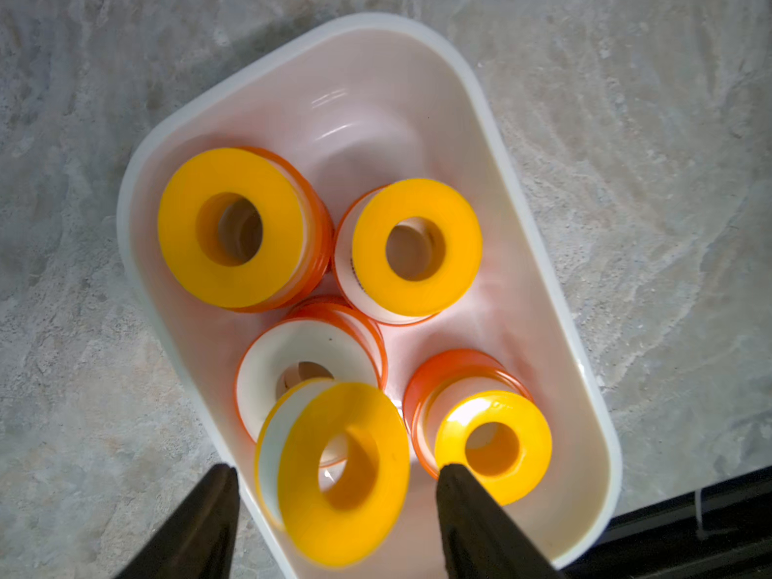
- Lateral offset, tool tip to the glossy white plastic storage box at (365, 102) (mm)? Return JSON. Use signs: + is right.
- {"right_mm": 15}
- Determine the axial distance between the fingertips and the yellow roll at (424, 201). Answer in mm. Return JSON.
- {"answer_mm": 87}
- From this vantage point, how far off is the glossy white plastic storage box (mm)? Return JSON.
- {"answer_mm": 181}
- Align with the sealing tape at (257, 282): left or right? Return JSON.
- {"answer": "left"}
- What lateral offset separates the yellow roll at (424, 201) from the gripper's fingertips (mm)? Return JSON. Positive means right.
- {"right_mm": 38}
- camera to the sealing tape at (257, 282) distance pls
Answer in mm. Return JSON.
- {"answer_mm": 135}
